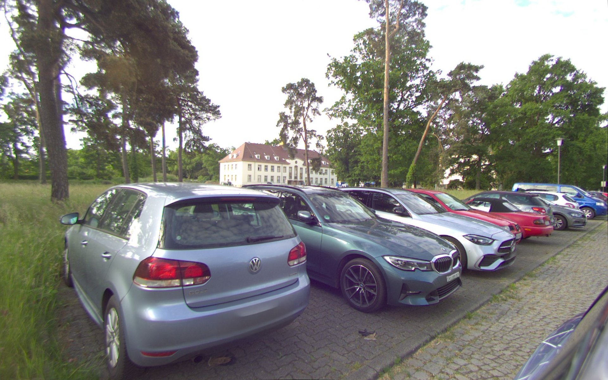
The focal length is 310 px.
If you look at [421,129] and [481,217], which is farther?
[421,129]

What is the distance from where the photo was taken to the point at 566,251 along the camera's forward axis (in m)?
8.01

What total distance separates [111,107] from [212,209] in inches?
401

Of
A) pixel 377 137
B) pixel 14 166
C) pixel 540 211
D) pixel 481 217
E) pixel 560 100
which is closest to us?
pixel 481 217

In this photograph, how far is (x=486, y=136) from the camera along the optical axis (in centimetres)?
5595

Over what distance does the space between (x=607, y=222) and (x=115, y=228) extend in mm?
21518

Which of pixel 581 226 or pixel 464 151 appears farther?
pixel 464 151

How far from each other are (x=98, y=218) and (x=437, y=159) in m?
51.5

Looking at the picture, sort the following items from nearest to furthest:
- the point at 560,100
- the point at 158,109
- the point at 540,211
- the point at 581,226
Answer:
the point at 158,109, the point at 540,211, the point at 581,226, the point at 560,100

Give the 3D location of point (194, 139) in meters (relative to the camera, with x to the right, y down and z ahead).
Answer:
(-15.57, -6.62, 46.50)

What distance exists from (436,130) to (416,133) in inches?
176

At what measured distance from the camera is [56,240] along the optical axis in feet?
16.0

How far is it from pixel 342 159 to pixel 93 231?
251ft

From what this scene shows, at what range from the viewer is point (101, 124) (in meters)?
10.0

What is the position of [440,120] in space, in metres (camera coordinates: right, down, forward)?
(21.71, -9.81, 48.74)

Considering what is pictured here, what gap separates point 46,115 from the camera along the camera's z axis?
9801mm

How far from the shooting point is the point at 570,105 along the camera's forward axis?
58.0 m

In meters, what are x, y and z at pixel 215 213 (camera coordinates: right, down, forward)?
(-0.70, 0.22, 2.60)

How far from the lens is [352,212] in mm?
5368

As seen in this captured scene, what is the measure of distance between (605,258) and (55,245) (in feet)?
35.6

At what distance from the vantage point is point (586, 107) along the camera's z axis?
59758 mm

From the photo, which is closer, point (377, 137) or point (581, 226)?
point (581, 226)

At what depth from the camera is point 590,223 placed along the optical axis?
1489 centimetres
